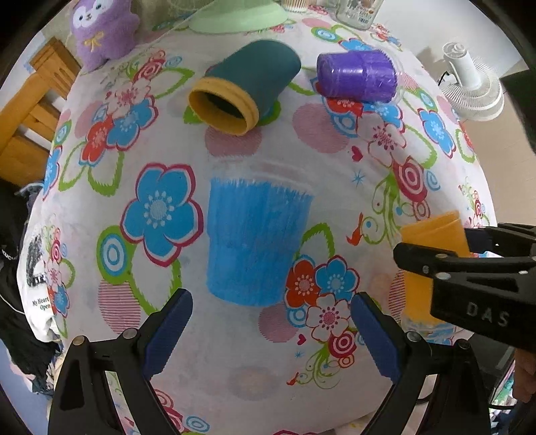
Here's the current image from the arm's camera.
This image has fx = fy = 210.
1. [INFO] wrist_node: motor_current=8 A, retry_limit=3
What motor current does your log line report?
The log reports a motor current of 8 A.
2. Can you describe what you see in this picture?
I see a table with a colourful floral cloth holding blue, purple and dark teal cups, with my black gripper around a yellow-orange object on the right.
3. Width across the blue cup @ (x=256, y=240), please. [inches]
2.3 inches
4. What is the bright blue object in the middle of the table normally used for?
Holding drinks
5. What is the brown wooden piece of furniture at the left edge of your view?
It looks like a wooden chair.
